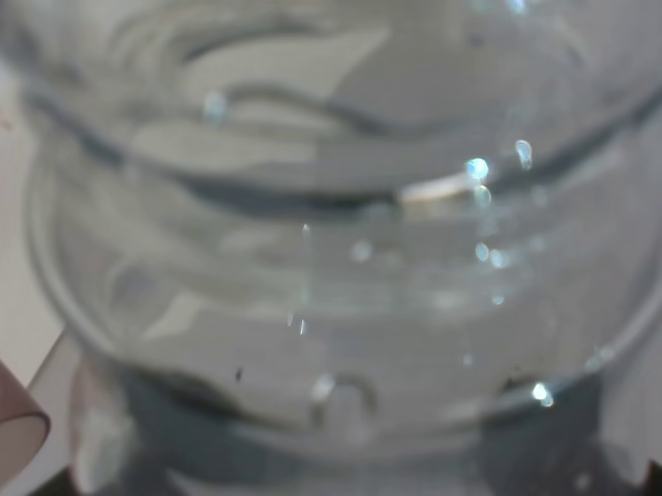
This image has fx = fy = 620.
[INFO] point (x=38, y=365) z distance from camera: 15.7 in
[INFO] Distance (point (x=38, y=365), point (x=36, y=377)): 0.4 in
[INFO] camera range to point (x=36, y=377): 15.8 in
